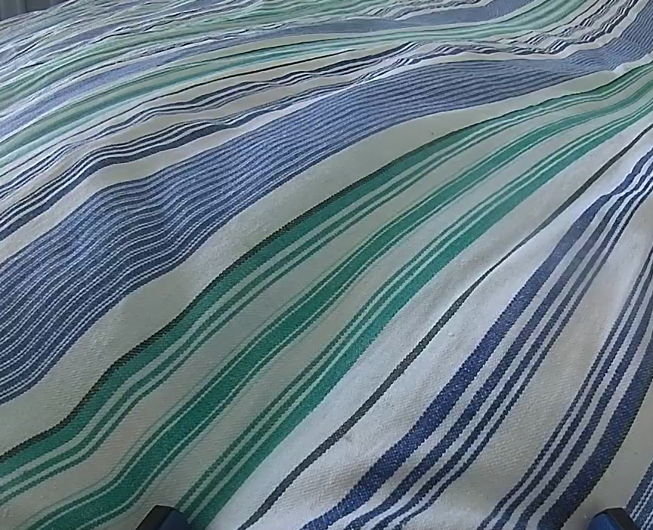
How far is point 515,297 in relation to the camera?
113 mm

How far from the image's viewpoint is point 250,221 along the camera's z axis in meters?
0.14

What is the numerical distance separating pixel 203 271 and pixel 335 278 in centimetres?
3.5

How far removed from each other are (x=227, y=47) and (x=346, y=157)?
227 millimetres

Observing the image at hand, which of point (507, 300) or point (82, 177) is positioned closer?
point (507, 300)

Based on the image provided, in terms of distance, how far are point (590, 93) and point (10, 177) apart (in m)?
0.36

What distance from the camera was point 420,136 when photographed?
0.623ft

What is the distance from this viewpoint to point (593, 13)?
1.938ft

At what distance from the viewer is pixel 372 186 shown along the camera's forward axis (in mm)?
157

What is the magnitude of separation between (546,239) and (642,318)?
3.9 cm

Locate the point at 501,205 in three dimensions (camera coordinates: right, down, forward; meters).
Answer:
(0.057, -0.022, 0.149)

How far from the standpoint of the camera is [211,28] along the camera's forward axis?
44.8 centimetres

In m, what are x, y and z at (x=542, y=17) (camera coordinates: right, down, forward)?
(0.290, -0.388, 0.576)

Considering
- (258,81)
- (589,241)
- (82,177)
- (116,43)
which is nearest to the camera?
(589,241)

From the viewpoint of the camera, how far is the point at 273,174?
6.33 inches

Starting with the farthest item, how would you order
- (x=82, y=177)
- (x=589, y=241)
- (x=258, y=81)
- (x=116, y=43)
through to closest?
1. (x=116, y=43)
2. (x=258, y=81)
3. (x=82, y=177)
4. (x=589, y=241)

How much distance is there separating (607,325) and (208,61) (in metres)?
0.29

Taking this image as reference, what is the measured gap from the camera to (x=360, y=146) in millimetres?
179

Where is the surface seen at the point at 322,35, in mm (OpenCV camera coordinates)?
(-9, -201, 375)

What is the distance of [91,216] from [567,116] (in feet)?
0.80

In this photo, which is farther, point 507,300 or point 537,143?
point 537,143

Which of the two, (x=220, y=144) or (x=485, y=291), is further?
(x=220, y=144)

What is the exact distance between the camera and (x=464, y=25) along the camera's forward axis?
1.617 feet
